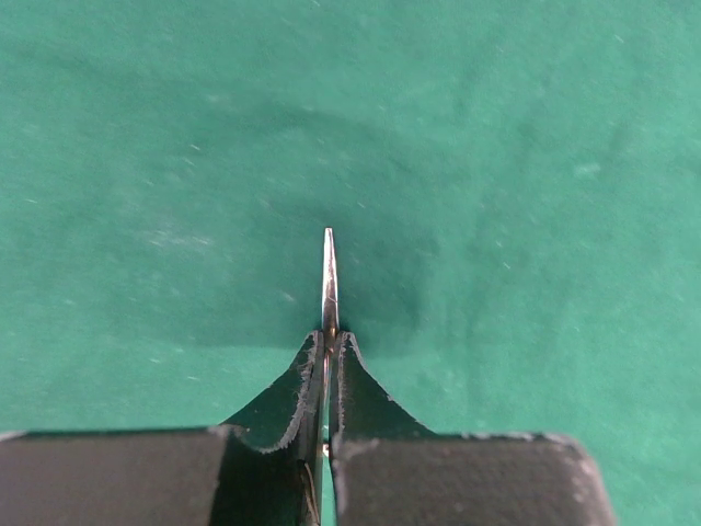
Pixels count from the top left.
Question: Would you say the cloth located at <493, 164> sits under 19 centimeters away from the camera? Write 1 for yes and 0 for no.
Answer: 1

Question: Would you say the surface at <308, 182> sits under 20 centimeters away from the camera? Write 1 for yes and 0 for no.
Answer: 1

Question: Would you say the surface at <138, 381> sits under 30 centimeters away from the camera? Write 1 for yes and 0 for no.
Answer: 1

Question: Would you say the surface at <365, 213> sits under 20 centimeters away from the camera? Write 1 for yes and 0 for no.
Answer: 1

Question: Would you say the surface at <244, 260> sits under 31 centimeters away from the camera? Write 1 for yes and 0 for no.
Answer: 1

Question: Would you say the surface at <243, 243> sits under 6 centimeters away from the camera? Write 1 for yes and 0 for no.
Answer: 0

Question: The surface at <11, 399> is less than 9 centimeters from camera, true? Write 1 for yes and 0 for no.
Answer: 0

